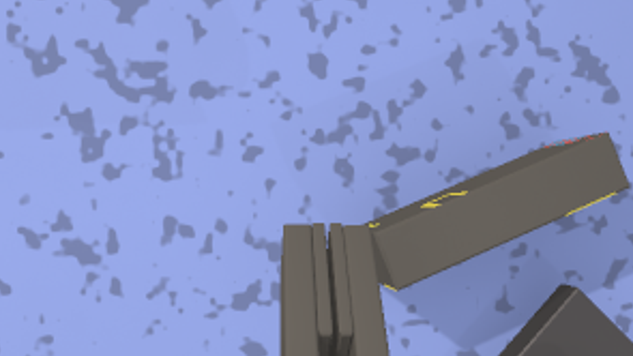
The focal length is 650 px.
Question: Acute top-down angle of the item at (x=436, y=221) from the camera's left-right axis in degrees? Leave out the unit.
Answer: 23

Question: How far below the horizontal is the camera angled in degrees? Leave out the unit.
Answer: 80

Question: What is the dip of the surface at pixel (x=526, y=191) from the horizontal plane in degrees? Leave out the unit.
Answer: 0

